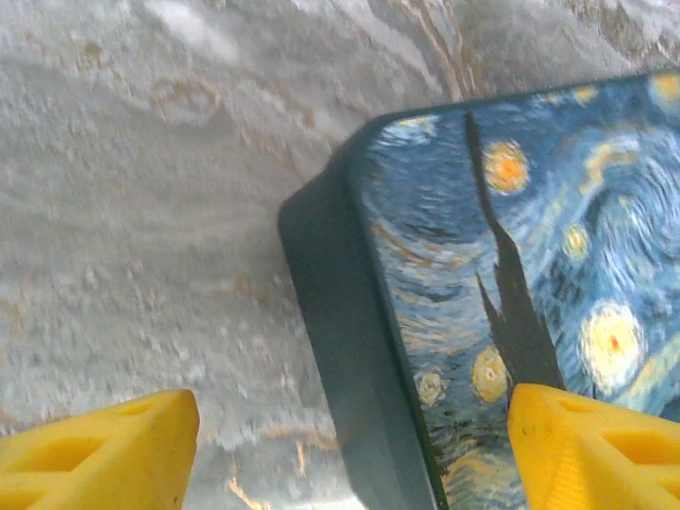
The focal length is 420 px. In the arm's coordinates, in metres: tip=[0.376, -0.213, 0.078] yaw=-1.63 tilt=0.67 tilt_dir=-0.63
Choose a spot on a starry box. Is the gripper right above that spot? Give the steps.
Starry box: at (482, 247)
Where the gripper would land: (284, 369)
Gap right in the picture: about 0.027 m
Gap up in the picture: about 0.037 m
Picture right, in the arm's axes = (cos(yaw), sin(yaw)) = (cos(-1.63), sin(-1.63)) = (-0.059, -0.998)
Picture up, in the arm's axes = (-sin(yaw), cos(yaw)) = (0.998, -0.059)
Move = gap right * picture right + gap up * picture up = 0.027 * (-0.059, -0.998) + 0.037 * (0.998, -0.059) = (0.035, -0.029) m
New position = tip + move = (0.376, -0.213) + (0.035, -0.029) = (0.411, -0.242) m
Distance to move = sqrt(0.035^2 + (-0.029)^2) = 0.045 m
Lined up (within 0.02 m)? 0.045 >= 0.02, so no
